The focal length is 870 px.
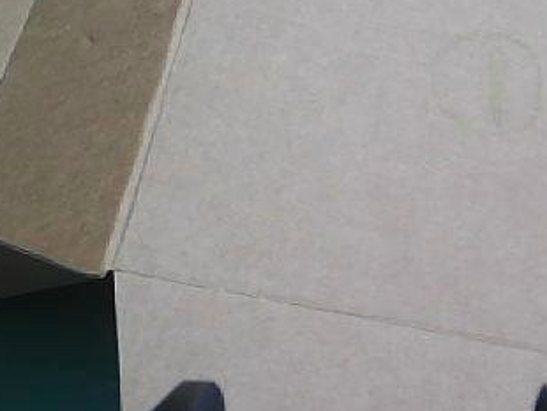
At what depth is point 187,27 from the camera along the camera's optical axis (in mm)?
379

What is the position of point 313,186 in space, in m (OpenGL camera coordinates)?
(0.015, 0.007, -0.328)

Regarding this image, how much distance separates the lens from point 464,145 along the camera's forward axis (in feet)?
1.086

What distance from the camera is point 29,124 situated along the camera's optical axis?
0.351m

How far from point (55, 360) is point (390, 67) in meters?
0.171

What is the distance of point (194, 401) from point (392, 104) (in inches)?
9.85

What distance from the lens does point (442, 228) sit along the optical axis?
0.312m

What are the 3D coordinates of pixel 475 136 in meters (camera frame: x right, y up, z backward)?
(0.078, 0.027, -0.333)

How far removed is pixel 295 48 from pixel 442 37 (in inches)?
2.43

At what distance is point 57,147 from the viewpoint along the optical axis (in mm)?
339

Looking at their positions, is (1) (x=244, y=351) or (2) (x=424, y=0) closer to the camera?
(1) (x=244, y=351)

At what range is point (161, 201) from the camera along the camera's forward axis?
327mm

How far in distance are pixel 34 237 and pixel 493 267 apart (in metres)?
0.160

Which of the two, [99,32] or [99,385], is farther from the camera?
[99,32]

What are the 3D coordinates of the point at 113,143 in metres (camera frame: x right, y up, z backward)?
(-0.058, 0.023, -0.332)

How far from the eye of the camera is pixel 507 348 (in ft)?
0.933

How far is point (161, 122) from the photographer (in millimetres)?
348

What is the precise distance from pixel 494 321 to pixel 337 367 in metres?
0.056

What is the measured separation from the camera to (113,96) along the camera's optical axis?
34.7 cm

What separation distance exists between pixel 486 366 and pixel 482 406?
0.014 metres
